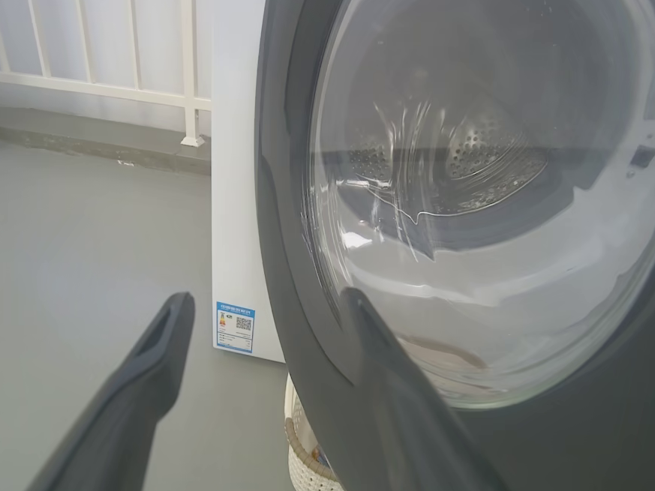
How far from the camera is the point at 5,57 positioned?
104.5cm

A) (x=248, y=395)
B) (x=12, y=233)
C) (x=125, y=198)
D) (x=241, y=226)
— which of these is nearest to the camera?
(x=241, y=226)

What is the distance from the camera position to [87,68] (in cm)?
107.7

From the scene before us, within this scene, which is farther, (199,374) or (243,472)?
(199,374)

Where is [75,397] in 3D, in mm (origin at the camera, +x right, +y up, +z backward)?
(-384, -235, -524)

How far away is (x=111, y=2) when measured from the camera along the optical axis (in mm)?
982

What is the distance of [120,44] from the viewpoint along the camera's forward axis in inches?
41.17

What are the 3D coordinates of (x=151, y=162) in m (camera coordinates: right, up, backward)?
(-0.581, 0.272, -1.161)

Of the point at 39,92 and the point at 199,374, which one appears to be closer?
the point at 199,374

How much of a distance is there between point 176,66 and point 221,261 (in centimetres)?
86.1

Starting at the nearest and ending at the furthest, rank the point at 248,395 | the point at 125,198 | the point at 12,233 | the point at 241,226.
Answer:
the point at 241,226, the point at 248,395, the point at 12,233, the point at 125,198

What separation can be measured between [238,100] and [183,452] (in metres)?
0.475

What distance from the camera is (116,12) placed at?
0.995m

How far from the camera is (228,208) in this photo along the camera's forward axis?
0.480 metres

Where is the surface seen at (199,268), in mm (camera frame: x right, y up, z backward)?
(-291, -55, -820)

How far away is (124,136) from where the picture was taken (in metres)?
1.173

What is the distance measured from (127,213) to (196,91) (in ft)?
1.455

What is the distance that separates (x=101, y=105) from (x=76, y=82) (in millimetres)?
119

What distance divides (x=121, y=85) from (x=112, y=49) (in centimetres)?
10.6

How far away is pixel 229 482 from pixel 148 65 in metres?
1.141

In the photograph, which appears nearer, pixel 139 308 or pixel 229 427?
pixel 229 427

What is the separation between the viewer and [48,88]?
3.608 feet

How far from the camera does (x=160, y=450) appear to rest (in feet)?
1.631
